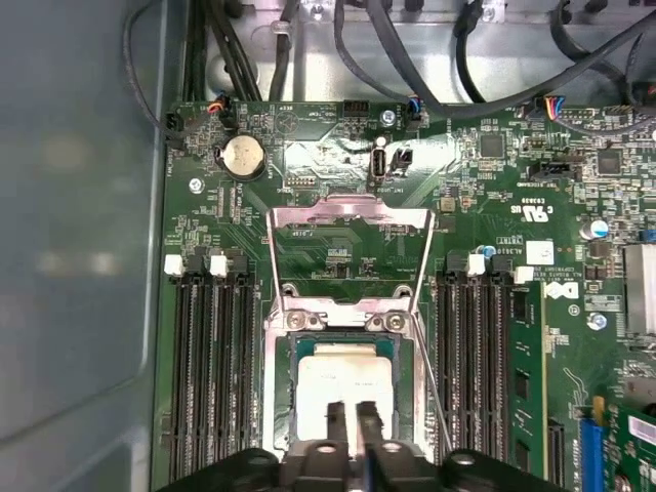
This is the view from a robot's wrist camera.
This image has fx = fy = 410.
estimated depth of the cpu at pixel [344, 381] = 18.4 centimeters
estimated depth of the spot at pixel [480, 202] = 19.9 centimeters
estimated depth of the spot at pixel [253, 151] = 19.6 centimeters
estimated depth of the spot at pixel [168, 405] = 19.1 centimeters
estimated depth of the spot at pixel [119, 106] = 16.3 centimeters
